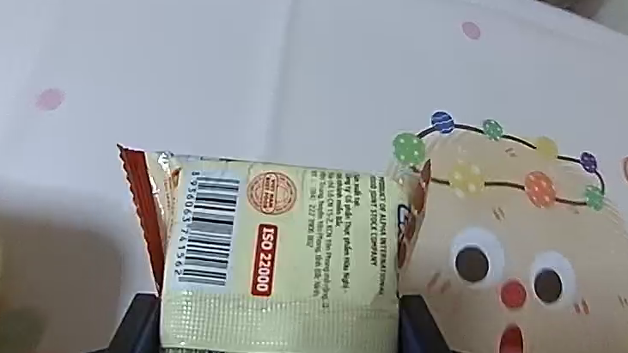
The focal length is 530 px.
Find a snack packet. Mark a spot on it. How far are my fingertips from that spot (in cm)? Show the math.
Where the fingertips would meet: pixel (271, 313), depth ~ 13.1 cm
Snack packet: pixel (276, 265), depth ~ 11.5 cm
Forward = object depth - fingertip depth = 11.5 - 13.1 = -1.6 cm
Right of the fingertips ~ 0.1 cm
Down from the fingertips ~ -1.5 cm
Distance = sqrt(forward**2 + right**2 + down**2) = sqrt((-1.6)**2 + 0.1**2 + (-1.5)**2) = 2.2 cm
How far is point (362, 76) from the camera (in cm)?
26.6
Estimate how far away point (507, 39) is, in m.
0.29
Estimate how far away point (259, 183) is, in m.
0.12
